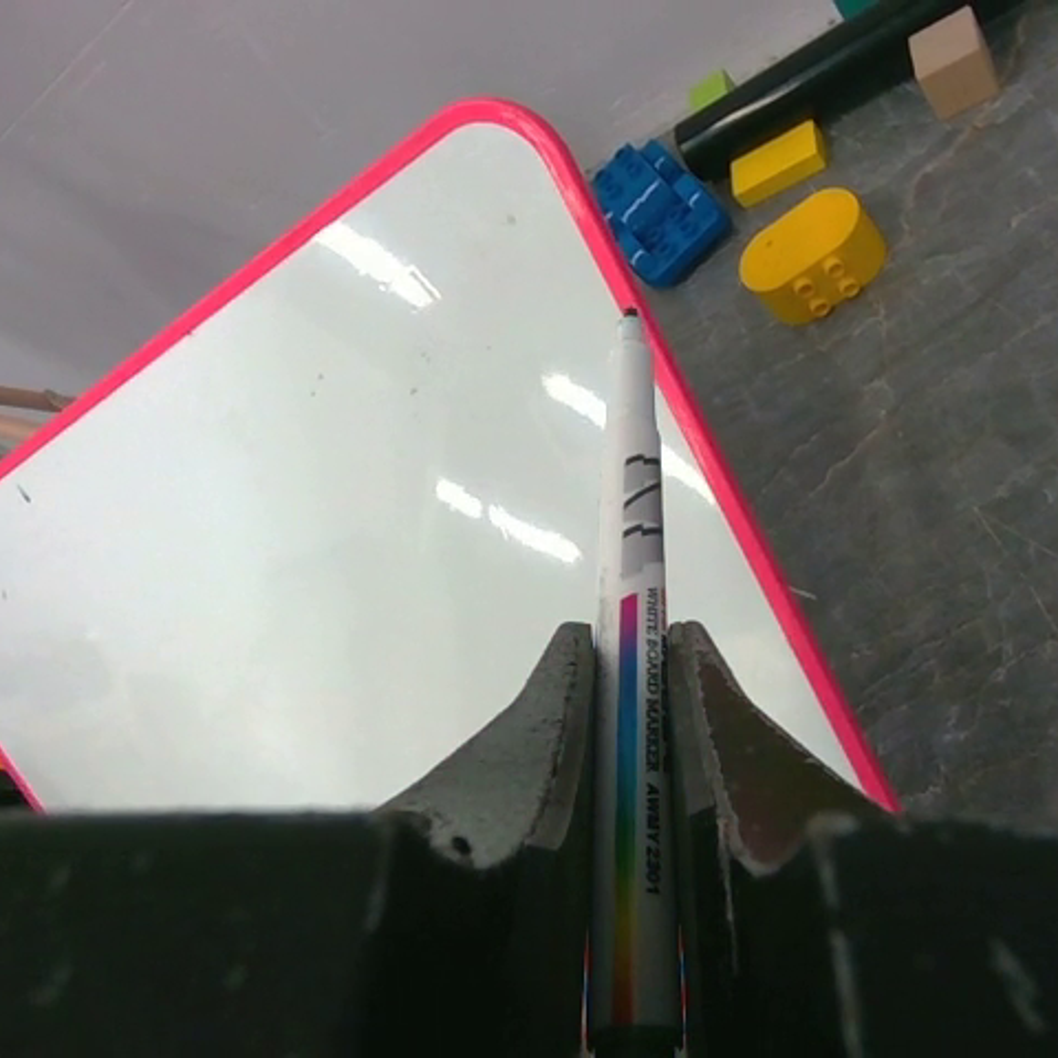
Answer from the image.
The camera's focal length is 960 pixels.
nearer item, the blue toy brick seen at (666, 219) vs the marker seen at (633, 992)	The marker.
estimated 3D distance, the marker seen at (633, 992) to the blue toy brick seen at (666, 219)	48cm.
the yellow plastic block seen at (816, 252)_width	6cm.
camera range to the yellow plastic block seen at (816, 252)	43cm.
